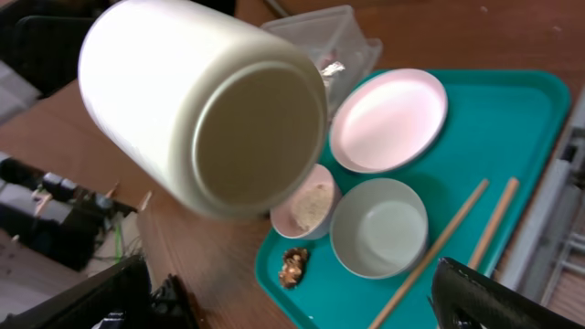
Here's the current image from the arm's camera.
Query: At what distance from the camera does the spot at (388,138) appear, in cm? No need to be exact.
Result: Approximately 45 cm
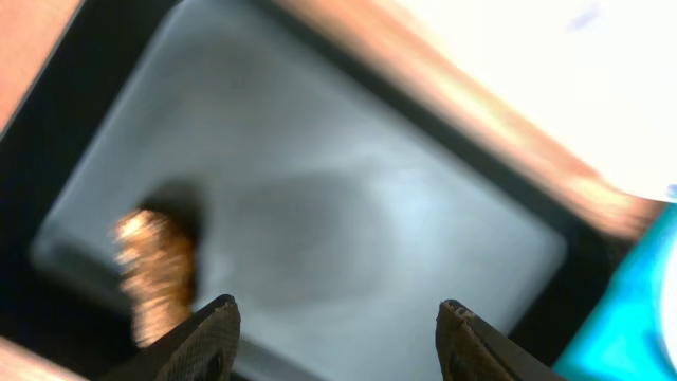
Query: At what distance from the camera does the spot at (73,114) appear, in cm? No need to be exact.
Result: Approximately 15 cm
